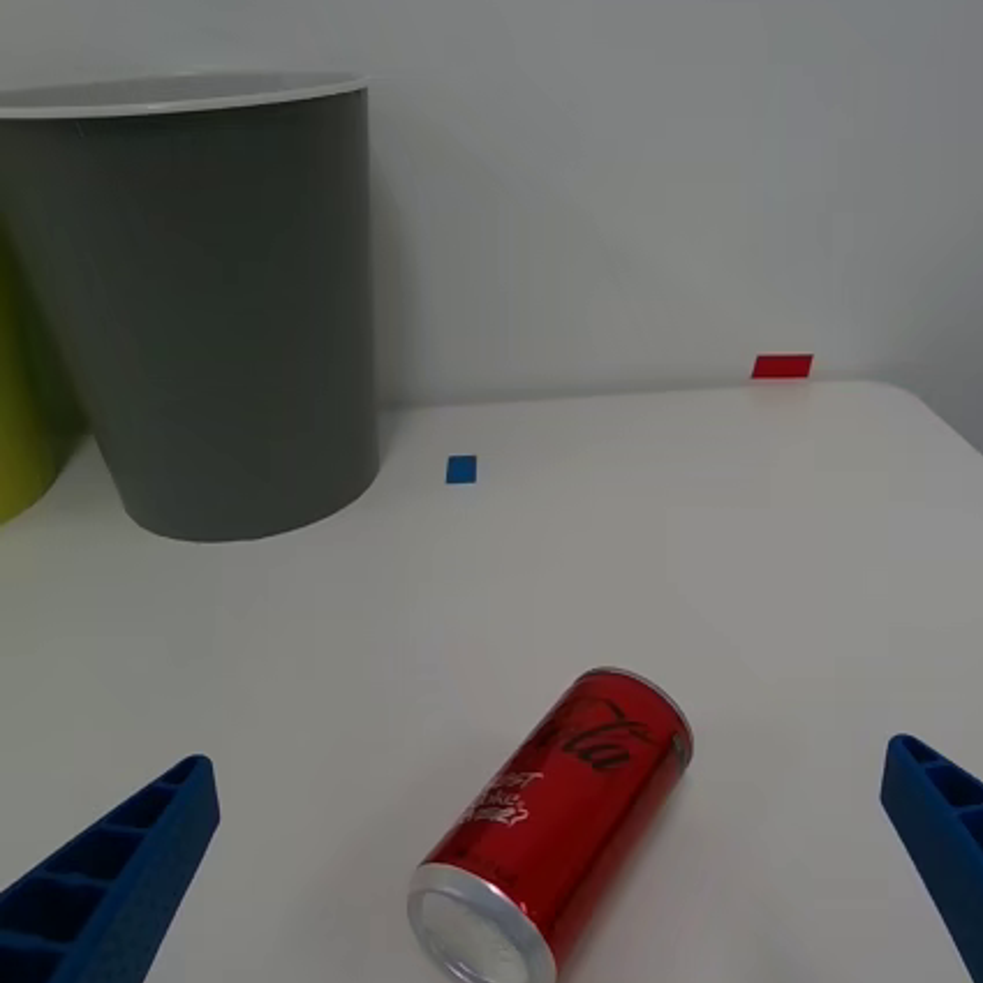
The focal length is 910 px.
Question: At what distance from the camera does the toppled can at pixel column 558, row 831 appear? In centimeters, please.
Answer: 27.3 cm

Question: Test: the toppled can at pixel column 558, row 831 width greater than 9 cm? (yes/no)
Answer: No

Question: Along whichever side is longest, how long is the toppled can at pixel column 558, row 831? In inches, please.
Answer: 4.5 in

